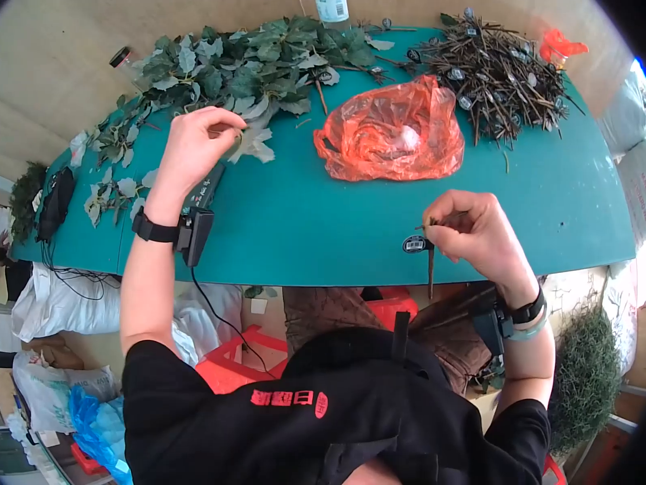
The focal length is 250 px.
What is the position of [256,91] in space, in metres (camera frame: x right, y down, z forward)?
(-0.103, -0.249, 0.341)

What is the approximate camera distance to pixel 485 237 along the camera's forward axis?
18.5cm

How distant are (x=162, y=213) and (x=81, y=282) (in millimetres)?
1252

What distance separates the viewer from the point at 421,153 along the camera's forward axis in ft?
1.098

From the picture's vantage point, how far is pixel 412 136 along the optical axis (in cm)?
33.3

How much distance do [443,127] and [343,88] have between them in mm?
190

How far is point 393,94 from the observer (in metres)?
0.323

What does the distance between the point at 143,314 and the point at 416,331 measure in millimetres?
543

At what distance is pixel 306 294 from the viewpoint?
1.788 feet

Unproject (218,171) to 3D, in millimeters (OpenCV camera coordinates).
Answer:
(-172, -120, 376)

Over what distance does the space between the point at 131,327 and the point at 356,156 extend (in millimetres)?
386

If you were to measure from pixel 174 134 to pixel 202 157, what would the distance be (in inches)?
1.68

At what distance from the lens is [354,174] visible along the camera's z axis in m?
0.328

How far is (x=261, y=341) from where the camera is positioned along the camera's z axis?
1034 millimetres

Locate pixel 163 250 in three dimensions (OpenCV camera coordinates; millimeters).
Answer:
(-182, 9, 242)

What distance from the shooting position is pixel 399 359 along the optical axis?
0.353 m

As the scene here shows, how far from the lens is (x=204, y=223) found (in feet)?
0.870

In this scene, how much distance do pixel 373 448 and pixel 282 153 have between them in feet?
1.308
